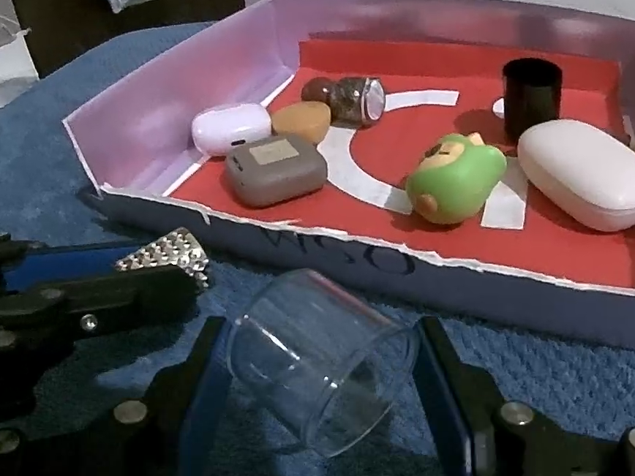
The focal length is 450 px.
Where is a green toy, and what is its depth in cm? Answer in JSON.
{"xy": [448, 189], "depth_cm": 18.6}
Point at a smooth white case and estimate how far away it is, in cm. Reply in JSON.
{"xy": [590, 172], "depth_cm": 17.9}
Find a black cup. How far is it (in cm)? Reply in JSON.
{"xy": [524, 107], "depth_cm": 22.8}
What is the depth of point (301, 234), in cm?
15.9
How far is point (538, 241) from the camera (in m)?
0.187
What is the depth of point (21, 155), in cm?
35.2
